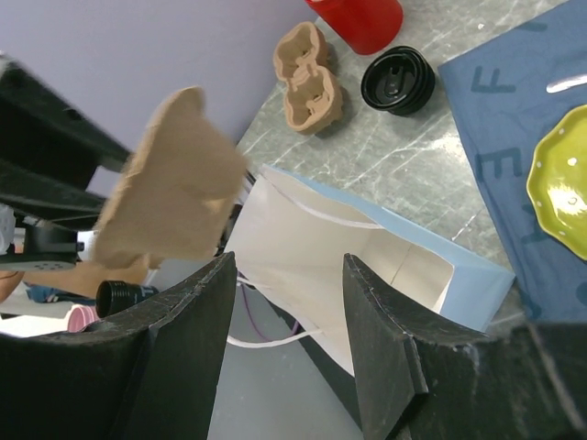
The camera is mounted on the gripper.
Query: When you look at this picture and think about how far things are from the camera, which would you say is nearer, the red cup or the point at [443, 406]?
Result: The point at [443, 406]
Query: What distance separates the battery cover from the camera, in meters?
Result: I can't find the battery cover in this picture.
Query: What's the distance from my viewpoint to the point at [85, 104], in meters?
Result: 0.638 m
